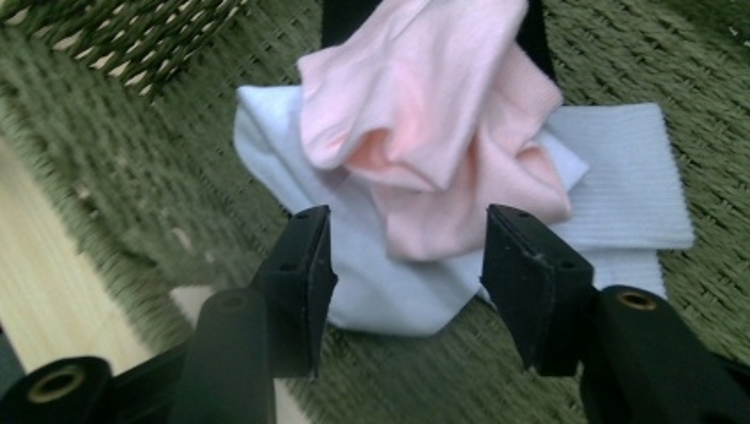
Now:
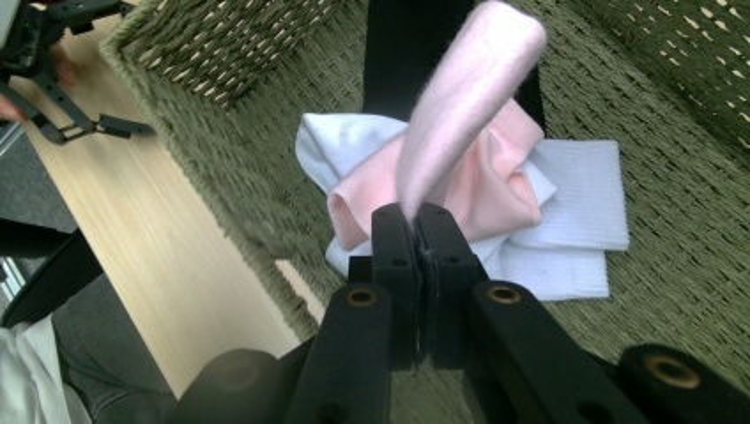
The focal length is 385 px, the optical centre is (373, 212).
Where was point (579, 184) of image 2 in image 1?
[613, 162]
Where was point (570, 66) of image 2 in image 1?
[584, 15]
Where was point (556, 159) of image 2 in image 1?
[577, 132]
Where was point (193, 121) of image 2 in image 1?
[77, 95]
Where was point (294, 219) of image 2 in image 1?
[232, 231]
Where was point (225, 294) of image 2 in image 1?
hidden
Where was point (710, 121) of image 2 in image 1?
out of view
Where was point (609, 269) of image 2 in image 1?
[664, 276]
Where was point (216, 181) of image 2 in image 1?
[85, 169]
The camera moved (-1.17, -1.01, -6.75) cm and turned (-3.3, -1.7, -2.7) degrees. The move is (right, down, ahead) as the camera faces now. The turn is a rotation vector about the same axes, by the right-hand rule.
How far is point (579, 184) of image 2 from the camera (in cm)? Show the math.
Match in image 1: (613, 162)
Lens distortion: small
Without the rotation = (613, 162) rotated by (3.3, 1.7, 2.7) degrees = (634, 150)
Parallax in x = 634 - 579 = 55 px
Pixels from centre = 634 - 373 = 261 px
Depth = (focal length * move right - pixels from centre * move ahead) / parallax = (385 * (-1.17) - 261 * (-6.75)) / 55 = (-450.45 - (-1761.75)) / 55 = 1311.3 / 55 = 23.8 cm
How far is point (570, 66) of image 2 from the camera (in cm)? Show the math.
Match in image 1: (584, 15)
Lens distortion: small
Without the rotation = (584, 15) rotated by (3.3, 1.7, 2.7) degrees = (616, -7)
Parallax in y = -7 - 66 = -73 px
Pixels from centre = -7 - 212 = -219 px
Depth = (focal length * move down - pixels from centre * move ahead) / parallax = (385 * (-1.01) - (-219) * (-6.75)) / (-73) = (-388.85 - 1478.25) / (-73) = -1867.1 / (-73) = 25.6 cm
